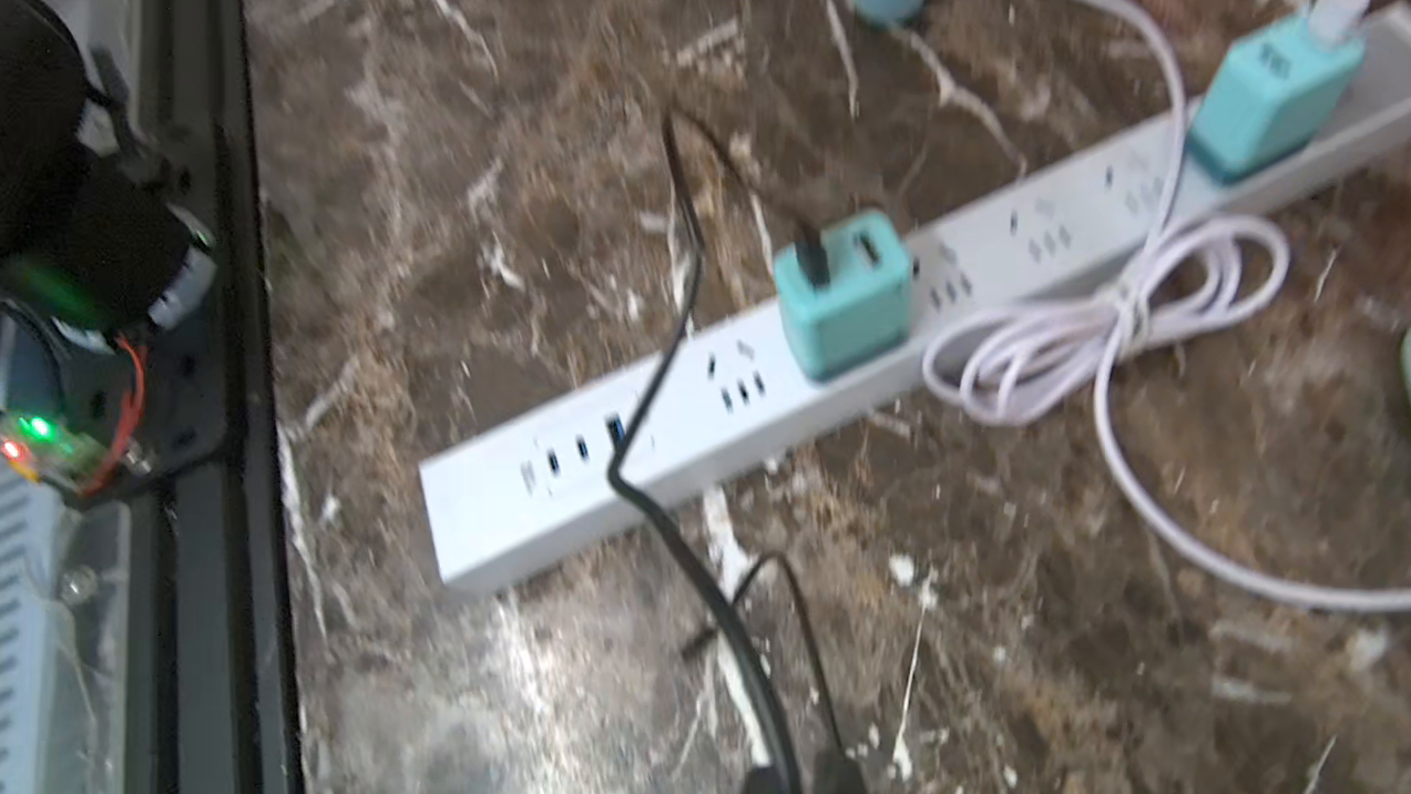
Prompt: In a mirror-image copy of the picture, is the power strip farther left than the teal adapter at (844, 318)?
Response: no

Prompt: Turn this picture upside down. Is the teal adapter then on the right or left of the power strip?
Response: left

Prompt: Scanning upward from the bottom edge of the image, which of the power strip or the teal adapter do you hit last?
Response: the teal adapter

